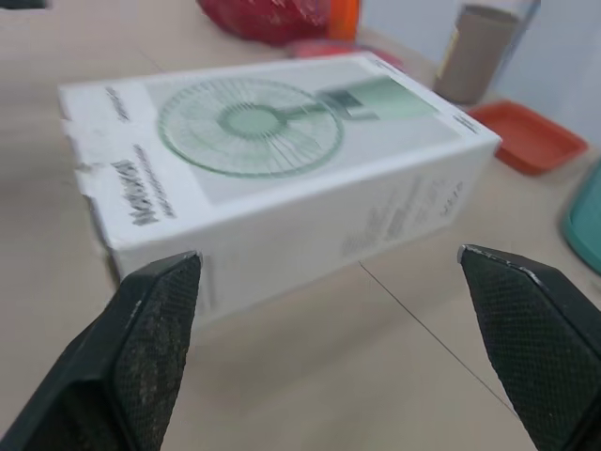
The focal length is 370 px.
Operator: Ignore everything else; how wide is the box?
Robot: 16.0 centimetres
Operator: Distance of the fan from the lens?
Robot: 20.4 centimetres
